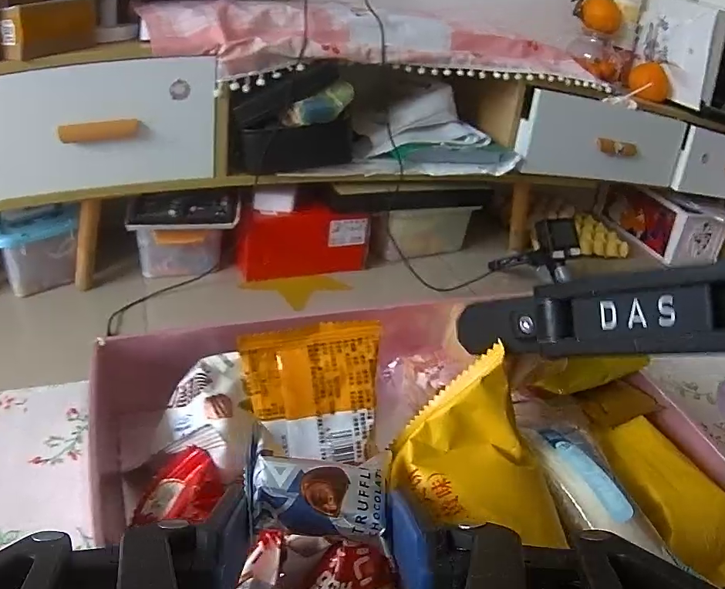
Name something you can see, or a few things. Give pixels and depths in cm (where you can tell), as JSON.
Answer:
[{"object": "blue truffle chocolate packet", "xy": [319, 495], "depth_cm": 13.2}, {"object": "orange packet", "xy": [308, 367], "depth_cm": 19.1}, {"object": "pink box", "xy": [107, 437]}]

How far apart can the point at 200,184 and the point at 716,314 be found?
33.31 inches

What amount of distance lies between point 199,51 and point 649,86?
0.951 m

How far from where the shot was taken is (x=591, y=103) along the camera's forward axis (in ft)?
3.274

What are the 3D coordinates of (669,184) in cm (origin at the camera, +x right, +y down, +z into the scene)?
(71.0, -27.1, 118.6)

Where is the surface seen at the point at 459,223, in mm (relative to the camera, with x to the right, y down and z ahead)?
(191, -141, 1123)

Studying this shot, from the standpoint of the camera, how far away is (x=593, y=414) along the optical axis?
228 millimetres

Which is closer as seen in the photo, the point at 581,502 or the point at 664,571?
the point at 664,571

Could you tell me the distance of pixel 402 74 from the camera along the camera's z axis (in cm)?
96.3

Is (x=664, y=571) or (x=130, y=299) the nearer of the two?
(x=664, y=571)

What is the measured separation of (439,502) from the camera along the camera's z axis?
153 mm

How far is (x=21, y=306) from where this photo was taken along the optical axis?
2.746ft

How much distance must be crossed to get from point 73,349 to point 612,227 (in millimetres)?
1320

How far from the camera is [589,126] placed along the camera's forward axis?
102.4cm

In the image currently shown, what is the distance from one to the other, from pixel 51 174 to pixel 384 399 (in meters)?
0.706

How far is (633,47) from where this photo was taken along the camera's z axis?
1.214 meters

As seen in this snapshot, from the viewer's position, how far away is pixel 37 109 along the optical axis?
2.279 feet

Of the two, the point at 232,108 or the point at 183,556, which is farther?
the point at 232,108
